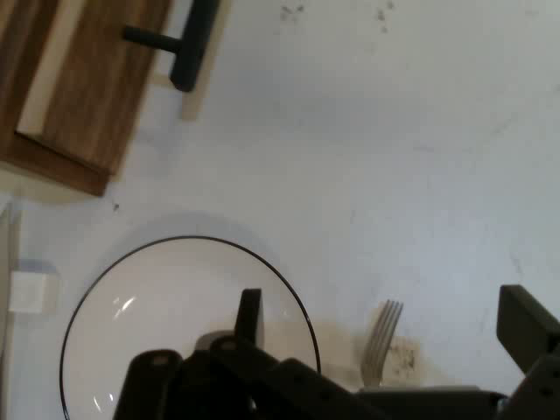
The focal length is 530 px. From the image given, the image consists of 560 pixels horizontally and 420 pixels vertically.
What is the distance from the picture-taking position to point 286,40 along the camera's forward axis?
42.0 cm

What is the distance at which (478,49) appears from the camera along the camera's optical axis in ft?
1.31

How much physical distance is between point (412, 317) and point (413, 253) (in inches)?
1.78

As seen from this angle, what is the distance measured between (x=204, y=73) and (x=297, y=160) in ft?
0.34

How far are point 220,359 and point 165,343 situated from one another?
0.933 ft

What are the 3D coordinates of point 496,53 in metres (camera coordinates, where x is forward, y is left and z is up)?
(0.396, -0.160, 0.116)

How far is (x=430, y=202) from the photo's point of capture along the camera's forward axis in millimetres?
386

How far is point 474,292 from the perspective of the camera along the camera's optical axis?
1.222 ft

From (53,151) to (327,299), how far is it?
21.2cm

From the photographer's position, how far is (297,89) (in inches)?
16.24

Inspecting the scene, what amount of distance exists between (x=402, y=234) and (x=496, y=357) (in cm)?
10.4

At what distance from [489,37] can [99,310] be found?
35.2 cm

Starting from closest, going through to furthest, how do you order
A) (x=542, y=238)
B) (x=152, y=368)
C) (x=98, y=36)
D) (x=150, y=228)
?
(x=152, y=368) → (x=98, y=36) → (x=542, y=238) → (x=150, y=228)

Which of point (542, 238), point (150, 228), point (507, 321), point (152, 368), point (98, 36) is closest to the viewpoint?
point (152, 368)

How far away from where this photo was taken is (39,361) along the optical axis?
0.41 metres

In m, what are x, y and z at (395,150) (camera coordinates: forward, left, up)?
(0.395, -0.085, 0.044)

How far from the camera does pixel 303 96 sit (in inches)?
16.19

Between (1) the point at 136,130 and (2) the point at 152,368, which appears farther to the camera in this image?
(1) the point at 136,130

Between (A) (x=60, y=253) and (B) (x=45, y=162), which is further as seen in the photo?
(A) (x=60, y=253)

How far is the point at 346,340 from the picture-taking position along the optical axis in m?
0.38

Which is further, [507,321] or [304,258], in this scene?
[304,258]

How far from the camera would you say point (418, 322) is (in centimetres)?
37.4

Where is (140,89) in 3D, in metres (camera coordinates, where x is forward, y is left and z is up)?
(0.418, 0.110, 0.094)
